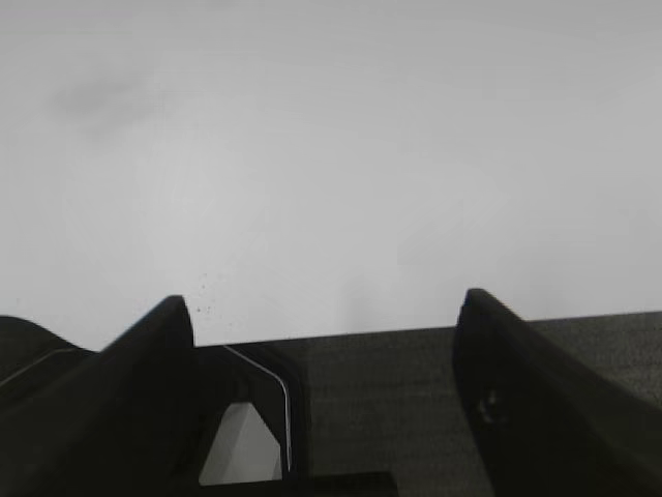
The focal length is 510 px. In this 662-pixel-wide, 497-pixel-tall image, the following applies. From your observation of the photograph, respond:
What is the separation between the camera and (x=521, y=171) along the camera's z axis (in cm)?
27.6

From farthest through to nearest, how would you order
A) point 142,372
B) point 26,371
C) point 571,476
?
point 26,371 > point 142,372 > point 571,476

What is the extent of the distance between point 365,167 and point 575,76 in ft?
0.409

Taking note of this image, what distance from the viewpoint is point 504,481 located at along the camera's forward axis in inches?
3.71

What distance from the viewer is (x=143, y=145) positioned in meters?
0.279

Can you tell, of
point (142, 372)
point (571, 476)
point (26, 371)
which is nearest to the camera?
point (571, 476)

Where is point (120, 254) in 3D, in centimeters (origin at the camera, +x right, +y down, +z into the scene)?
(-11.4, 1.3, 27.4)

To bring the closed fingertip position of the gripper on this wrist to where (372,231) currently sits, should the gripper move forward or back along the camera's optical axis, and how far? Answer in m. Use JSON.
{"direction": "forward", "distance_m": 0.153}

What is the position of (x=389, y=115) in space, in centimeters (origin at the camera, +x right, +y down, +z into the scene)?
(3.1, -6.2, 27.8)

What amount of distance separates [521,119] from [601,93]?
0.045 metres

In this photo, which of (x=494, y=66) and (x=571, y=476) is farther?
(x=494, y=66)

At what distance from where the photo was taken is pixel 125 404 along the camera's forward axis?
0.275ft

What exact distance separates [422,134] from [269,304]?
12.4cm

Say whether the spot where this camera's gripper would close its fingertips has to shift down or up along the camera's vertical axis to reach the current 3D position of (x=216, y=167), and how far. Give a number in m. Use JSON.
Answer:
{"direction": "up", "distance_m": 0.059}

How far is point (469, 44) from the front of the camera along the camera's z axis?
0.918ft

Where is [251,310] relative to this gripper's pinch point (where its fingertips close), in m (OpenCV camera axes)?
(-0.042, 0.018, 0.150)

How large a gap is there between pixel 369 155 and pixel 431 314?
0.091m

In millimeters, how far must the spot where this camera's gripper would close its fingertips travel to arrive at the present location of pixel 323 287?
151

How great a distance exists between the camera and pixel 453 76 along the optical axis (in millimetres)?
279

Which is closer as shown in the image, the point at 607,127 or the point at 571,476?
the point at 571,476

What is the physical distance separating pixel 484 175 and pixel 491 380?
0.193 metres

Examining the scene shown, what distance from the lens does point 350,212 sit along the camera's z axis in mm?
275

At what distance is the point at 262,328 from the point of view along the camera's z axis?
0.887ft

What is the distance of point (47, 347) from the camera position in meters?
0.272

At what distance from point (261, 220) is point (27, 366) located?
0.477 feet

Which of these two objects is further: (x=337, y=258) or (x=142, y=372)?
(x=337, y=258)

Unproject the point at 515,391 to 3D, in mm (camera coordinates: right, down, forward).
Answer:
(32, 28, 89)
